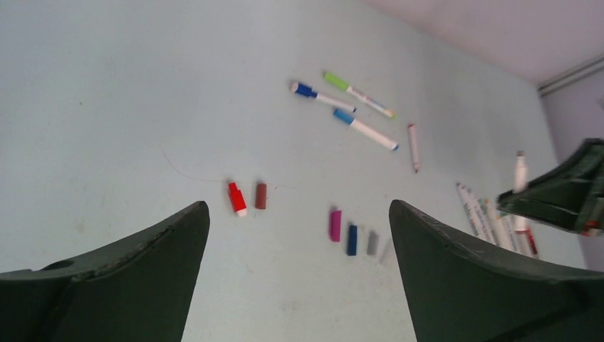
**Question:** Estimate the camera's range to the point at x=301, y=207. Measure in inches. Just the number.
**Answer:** 15.7

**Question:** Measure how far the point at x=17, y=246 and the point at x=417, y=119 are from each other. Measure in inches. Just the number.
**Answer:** 22.3

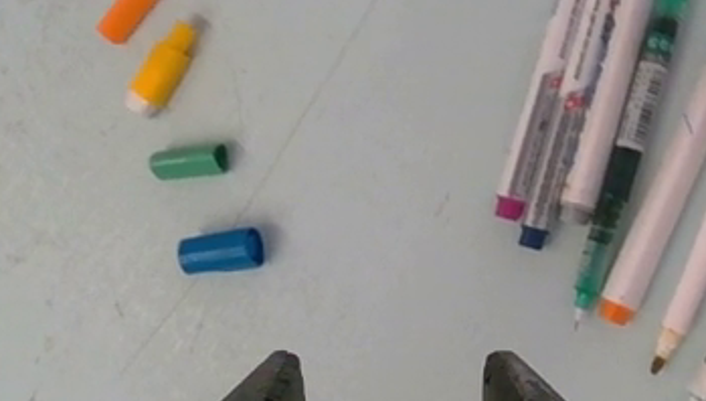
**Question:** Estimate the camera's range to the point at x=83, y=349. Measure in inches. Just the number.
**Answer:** 14.7

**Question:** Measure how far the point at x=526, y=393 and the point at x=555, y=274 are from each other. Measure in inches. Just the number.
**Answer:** 7.8

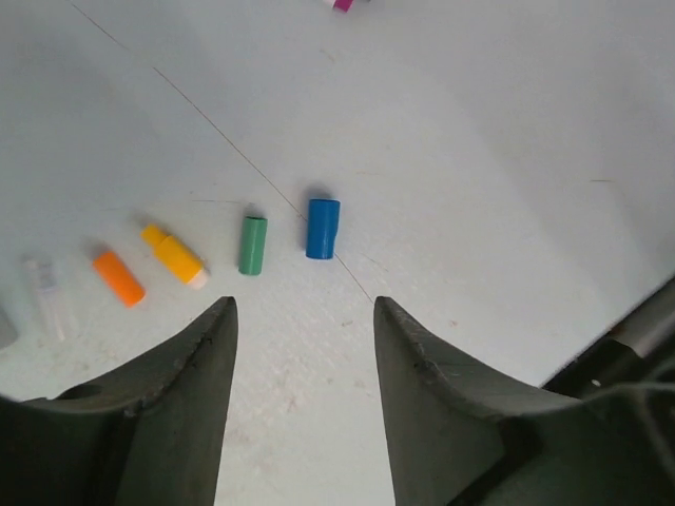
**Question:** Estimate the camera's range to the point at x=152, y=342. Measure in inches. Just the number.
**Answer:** 9.6

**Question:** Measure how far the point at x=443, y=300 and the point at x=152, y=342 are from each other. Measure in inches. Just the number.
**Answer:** 6.6

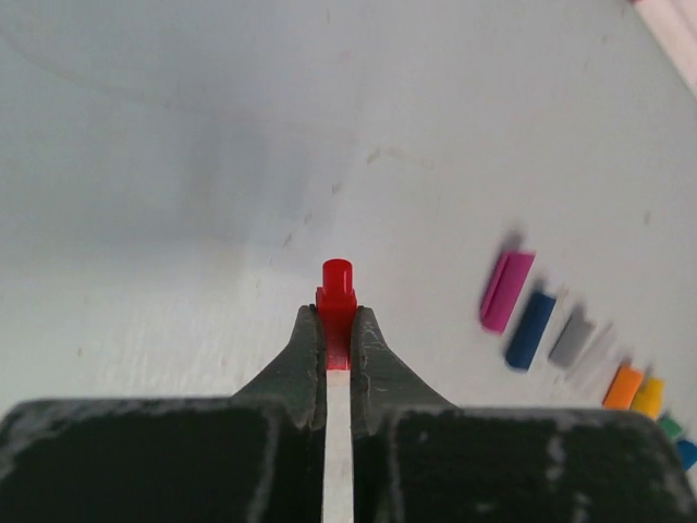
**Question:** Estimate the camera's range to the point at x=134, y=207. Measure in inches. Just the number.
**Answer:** 5.9

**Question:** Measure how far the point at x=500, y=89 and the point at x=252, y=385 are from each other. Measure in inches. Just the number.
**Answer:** 6.6

